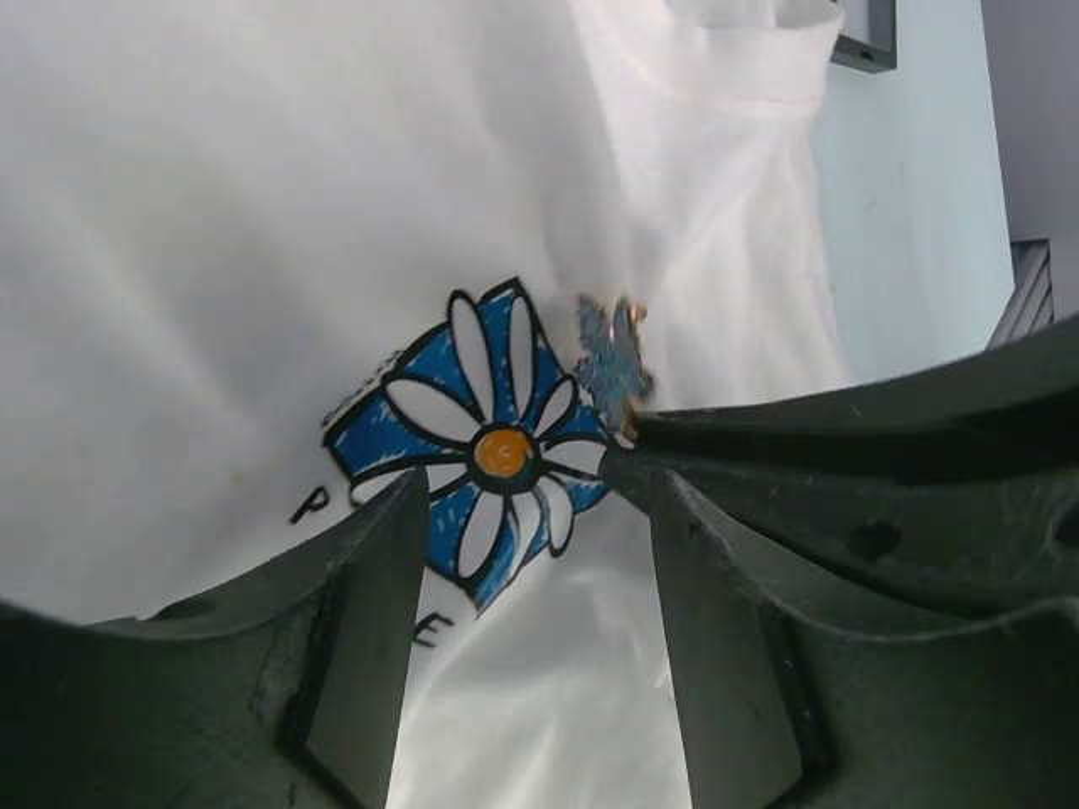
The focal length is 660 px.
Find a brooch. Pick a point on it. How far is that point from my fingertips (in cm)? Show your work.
Where the fingertips would meet: pixel (537, 487), depth ≈ 14.9 cm
Brooch: pixel (612, 371), depth ≈ 19.1 cm
Ahead = object depth − fingertip depth = 19.1 − 14.9 = 4.2 cm
Right of the fingertips ≈ 2.1 cm
Down from the fingertips ≈ -2.9 cm
Total distance = √(ahead² + right² + down²) = √(4.2² + 2.1² + (-2.9)²) = 5.5 cm
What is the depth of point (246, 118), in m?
0.128
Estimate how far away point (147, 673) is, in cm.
4.7
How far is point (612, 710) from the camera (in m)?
0.199
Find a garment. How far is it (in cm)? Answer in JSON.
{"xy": [282, 214], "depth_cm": 13.3}
